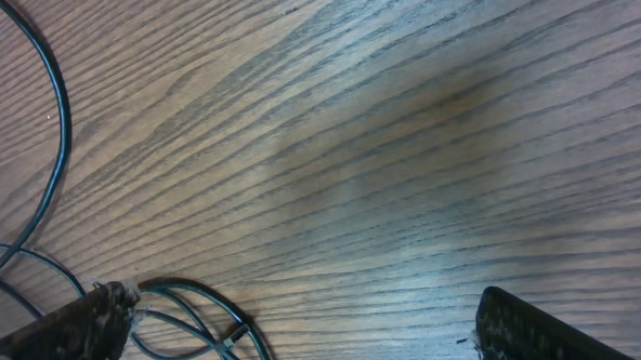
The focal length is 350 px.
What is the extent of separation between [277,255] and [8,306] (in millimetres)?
253

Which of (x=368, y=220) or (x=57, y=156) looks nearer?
(x=368, y=220)

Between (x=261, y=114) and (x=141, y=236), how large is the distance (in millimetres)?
116

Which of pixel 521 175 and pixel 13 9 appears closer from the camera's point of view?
pixel 521 175

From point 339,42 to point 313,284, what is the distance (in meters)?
0.125

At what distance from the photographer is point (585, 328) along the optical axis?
163mm

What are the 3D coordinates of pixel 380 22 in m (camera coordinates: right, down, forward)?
(0.025, -0.066, 0.147)

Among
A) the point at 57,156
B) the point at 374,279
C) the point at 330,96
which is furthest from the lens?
the point at 57,156

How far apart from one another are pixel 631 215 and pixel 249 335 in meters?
0.198

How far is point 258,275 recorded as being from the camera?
20.2 centimetres

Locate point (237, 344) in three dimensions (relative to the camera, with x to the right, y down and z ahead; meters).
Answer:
(-0.053, 0.104, 0.222)

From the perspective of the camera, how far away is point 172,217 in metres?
0.206

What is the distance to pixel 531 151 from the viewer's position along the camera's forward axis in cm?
14.7

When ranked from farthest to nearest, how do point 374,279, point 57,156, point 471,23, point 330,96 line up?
point 57,156, point 374,279, point 330,96, point 471,23

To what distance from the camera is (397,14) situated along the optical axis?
0.473 feet

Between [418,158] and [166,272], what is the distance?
169 millimetres

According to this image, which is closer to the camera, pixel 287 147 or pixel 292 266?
pixel 287 147

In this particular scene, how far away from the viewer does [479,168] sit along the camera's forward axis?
154 mm

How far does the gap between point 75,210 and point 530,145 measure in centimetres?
26.3

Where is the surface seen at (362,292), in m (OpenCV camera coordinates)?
(0.022, 0.060, 0.187)

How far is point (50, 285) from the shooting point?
25.5cm

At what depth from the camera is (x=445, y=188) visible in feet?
0.526

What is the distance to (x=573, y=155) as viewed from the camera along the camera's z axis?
14.3cm
